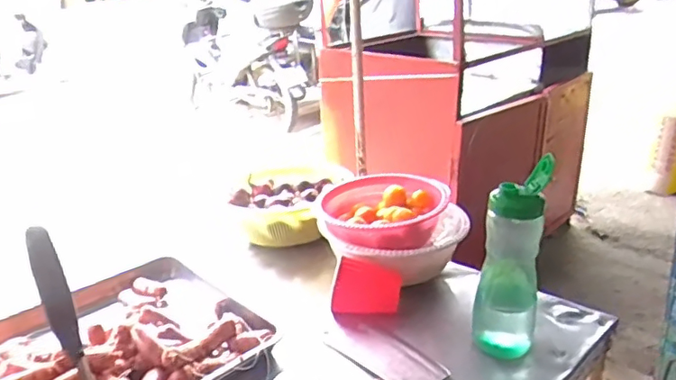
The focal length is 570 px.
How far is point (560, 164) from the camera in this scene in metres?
2.403

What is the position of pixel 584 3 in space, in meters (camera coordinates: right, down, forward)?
(1.105, -0.838, 2.557)

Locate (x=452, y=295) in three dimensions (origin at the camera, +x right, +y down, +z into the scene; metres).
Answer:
(0.201, 0.187, 1.008)

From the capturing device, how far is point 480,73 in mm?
2445

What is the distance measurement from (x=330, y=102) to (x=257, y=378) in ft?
4.526

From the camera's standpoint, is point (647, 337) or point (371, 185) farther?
point (647, 337)

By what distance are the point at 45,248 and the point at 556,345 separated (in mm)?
703

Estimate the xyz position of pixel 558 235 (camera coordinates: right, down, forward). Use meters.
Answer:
(0.953, 0.197, 2.467)

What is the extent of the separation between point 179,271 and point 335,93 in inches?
42.74

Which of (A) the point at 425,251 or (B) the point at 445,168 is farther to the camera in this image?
(B) the point at 445,168

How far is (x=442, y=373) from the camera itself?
788mm

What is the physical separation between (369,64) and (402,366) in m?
1.368

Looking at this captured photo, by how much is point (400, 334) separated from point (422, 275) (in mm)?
123

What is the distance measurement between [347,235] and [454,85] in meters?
0.875

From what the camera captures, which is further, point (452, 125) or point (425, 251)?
point (452, 125)

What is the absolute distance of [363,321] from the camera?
928mm

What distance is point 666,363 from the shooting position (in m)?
1.667

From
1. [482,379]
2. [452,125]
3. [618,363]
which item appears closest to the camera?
[482,379]

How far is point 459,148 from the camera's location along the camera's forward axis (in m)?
1.778

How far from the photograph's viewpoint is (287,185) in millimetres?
1260

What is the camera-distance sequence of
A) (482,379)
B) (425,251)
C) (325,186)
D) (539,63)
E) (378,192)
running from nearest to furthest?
1. (482,379)
2. (425,251)
3. (378,192)
4. (325,186)
5. (539,63)

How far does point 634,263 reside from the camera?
2.333 m

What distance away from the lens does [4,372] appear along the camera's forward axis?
73.6cm
